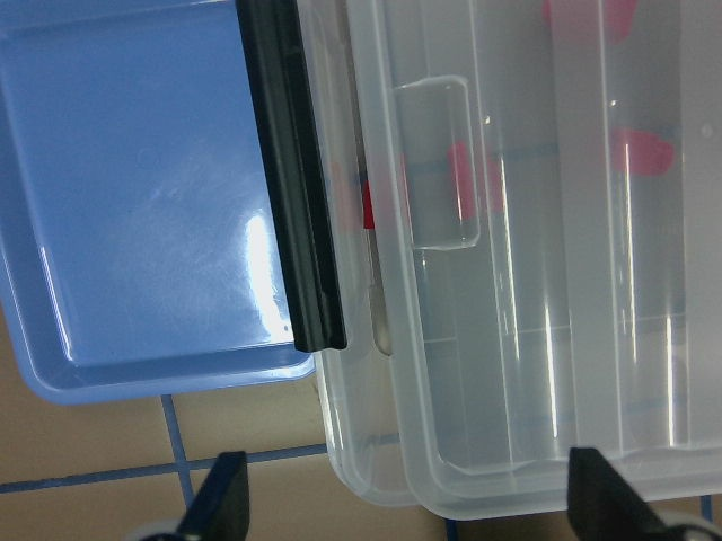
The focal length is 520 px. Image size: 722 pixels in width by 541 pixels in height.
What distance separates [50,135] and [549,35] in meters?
0.406

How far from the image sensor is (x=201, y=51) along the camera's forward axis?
0.411m

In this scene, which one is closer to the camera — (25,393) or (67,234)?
(67,234)

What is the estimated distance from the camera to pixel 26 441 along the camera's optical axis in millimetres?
479

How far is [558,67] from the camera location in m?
0.408

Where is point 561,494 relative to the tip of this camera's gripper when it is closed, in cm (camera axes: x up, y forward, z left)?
(-6.9, 13.8, -10.0)

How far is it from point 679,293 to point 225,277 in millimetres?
386

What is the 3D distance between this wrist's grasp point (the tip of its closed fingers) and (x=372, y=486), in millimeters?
150

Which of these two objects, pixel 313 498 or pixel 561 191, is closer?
pixel 561 191

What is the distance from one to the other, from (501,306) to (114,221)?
1.095 feet

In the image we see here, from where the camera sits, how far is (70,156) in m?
0.427

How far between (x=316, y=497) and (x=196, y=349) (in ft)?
0.580

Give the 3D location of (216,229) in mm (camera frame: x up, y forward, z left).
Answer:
(36, 438, 124)

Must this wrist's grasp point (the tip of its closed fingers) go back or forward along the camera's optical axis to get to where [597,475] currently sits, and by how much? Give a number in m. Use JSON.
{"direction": "back", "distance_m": 0.033}

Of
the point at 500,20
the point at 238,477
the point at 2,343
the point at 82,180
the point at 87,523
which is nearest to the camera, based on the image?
the point at 238,477

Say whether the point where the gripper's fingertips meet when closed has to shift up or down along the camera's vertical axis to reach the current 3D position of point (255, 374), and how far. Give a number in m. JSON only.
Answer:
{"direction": "down", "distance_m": 0.028}

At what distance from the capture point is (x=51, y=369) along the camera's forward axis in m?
0.444

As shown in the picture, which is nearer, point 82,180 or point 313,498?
point 82,180

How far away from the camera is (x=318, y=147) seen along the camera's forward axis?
0.827ft

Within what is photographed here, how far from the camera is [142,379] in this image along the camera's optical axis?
0.443 meters

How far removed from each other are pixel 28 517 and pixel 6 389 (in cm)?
13.1

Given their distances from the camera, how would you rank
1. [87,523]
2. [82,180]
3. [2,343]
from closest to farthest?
[82,180]
[2,343]
[87,523]

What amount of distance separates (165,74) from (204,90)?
33 millimetres

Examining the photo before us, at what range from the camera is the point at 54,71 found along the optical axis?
16.33 inches

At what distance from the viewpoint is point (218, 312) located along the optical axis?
0.452 m

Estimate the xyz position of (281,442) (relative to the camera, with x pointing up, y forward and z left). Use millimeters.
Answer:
(-155, 476, 75)

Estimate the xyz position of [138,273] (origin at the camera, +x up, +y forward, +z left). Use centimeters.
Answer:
(-0.1, 44.6, 19.2)
